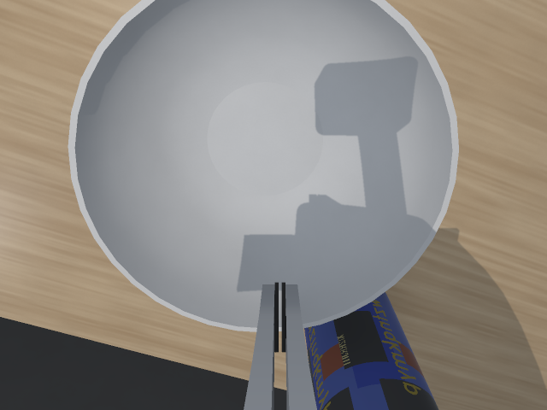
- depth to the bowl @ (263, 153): 10.2 inches.
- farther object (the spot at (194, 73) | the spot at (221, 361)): The spot at (221, 361).
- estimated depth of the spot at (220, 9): 7.7 inches.
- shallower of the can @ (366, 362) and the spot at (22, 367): The can @ (366, 362).
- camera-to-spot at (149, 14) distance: 6.8 inches.
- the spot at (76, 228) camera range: 11.1 inches.
